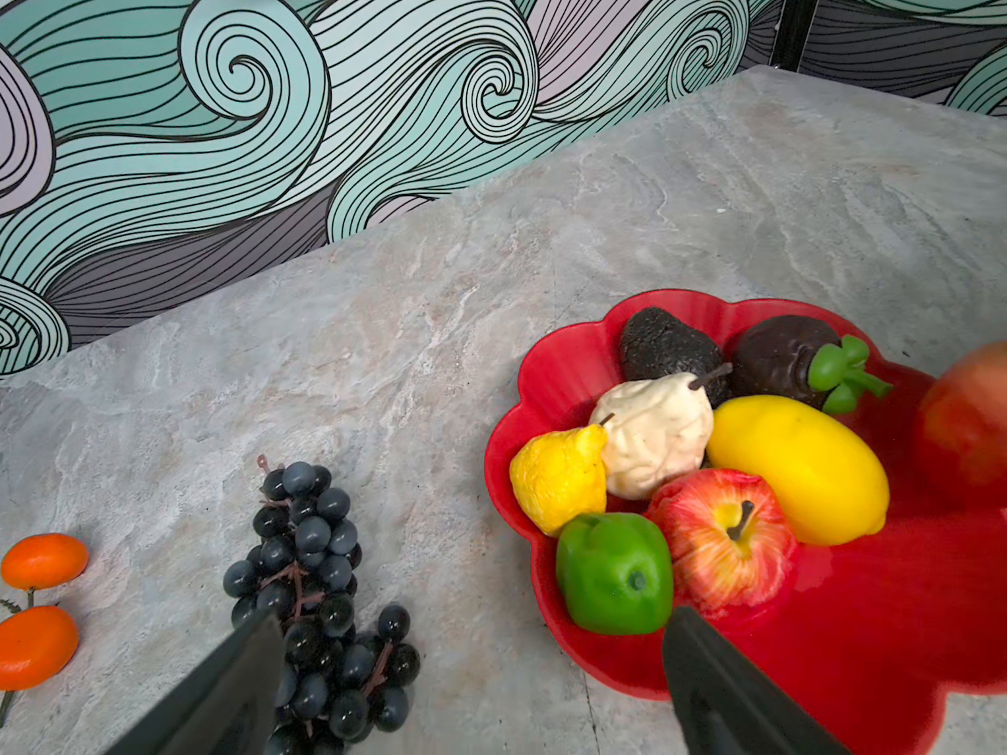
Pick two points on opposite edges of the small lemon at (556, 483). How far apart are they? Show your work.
Physical size ≈ 4.9 cm
Endpoints: (514, 491), (605, 474)
Apparent size = √((605 − 514)² + (491 − 474)²) = 93 px
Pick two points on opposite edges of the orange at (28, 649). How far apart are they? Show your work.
Physical size ≈ 4.3 cm
Endpoints: (9, 618), (47, 679)
Apparent size = √((47 − 9)² + (679 − 618)²) = 72 px
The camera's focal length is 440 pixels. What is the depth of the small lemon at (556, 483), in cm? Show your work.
Depth = focal length × physical size / apparent size = 440 × 4.9 / 93 = 23.2 cm
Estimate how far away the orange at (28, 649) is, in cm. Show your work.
Depth = focal length × physical size / apparent size = 440 × 4.3 / 72 = 26.3 cm
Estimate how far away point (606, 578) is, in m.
0.182
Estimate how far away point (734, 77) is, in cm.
67.3
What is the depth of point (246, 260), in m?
0.567
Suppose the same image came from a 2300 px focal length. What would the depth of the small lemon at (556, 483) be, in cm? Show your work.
Depth = focal length × physical size / apparent size = 2300 × 4.9 / 93 = 121.2 cm
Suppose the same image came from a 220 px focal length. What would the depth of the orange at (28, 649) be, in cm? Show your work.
Depth = focal length × physical size / apparent size = 220 × 4.3 / 72 = 13.1 cm
